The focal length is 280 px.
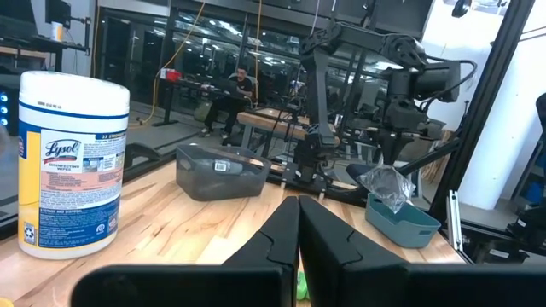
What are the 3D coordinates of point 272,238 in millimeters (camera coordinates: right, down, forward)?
(-1, 21, 70)

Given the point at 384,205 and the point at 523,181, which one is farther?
the point at 523,181

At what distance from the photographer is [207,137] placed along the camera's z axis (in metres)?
3.703

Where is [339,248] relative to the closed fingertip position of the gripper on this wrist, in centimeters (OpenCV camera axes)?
(0.5, 0.3, -4.5)

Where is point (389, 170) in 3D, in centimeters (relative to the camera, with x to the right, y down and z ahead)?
(25.2, 3.1, 60.6)

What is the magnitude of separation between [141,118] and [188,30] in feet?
4.592

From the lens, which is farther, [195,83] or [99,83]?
[195,83]

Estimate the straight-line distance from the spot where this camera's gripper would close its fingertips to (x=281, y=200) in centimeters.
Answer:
57.4

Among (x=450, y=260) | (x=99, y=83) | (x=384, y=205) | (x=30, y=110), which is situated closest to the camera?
(x=30, y=110)

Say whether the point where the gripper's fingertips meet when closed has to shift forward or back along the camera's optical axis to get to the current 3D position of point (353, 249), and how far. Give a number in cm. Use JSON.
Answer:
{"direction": "back", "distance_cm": 4.6}

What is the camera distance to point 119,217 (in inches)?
17.82

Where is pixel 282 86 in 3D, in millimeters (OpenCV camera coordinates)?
(107, -942, 3738)

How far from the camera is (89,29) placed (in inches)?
140.54

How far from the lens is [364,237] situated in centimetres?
6.9

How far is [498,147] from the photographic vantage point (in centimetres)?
328.5

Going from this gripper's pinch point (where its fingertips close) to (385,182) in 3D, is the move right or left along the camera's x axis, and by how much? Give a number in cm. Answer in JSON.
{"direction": "right", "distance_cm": 23.5}

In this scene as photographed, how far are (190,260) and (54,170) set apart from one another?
0.202 meters

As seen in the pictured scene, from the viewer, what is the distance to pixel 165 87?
3870 millimetres

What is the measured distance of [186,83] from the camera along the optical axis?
12.427ft

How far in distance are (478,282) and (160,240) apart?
1.467 ft

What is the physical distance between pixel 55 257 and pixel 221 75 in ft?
12.419

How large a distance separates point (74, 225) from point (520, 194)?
465.6cm

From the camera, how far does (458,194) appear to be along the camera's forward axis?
727 millimetres

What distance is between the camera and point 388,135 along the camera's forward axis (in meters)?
0.585

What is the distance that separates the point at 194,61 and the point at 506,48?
12.462 feet

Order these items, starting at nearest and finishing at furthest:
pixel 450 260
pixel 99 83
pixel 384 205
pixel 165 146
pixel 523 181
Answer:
pixel 99 83 → pixel 450 260 → pixel 384 205 → pixel 165 146 → pixel 523 181

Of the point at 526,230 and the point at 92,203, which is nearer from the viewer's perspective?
the point at 92,203
